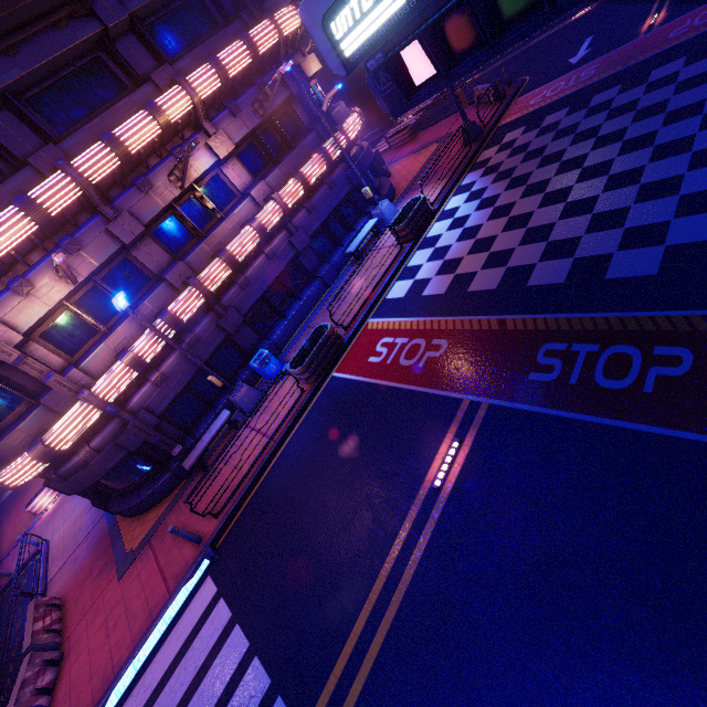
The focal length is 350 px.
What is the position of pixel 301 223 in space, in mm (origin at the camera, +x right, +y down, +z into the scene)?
(-2431, -6013, 16375)

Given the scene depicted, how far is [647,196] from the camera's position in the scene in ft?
30.0

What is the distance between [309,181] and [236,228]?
395 centimetres

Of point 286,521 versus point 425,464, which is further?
point 286,521

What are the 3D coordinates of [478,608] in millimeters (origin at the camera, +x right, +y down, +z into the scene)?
(2006, 4074, 5656)

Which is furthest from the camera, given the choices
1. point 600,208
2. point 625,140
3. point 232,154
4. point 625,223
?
point 232,154

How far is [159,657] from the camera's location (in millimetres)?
8984

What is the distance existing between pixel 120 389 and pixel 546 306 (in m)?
13.0

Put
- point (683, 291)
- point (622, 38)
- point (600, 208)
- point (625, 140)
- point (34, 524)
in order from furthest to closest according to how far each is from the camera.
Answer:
1. point (34, 524)
2. point (622, 38)
3. point (625, 140)
4. point (600, 208)
5. point (683, 291)

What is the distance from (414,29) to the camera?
395 cm

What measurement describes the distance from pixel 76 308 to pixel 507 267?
45.8 feet

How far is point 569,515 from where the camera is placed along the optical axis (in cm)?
573

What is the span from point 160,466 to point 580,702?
1385 centimetres

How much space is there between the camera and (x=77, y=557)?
15.0 metres

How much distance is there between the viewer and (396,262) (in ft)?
49.1

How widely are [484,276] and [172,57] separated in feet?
46.5

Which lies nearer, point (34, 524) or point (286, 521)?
point (286, 521)

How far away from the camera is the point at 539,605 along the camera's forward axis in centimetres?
523

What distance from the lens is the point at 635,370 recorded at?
6555 millimetres

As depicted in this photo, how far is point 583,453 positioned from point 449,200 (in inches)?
525

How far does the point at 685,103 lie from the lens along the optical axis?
10625mm

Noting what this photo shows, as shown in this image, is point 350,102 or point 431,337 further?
point 350,102

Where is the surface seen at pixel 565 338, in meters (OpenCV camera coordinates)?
(4.72, -0.33, 7.89)
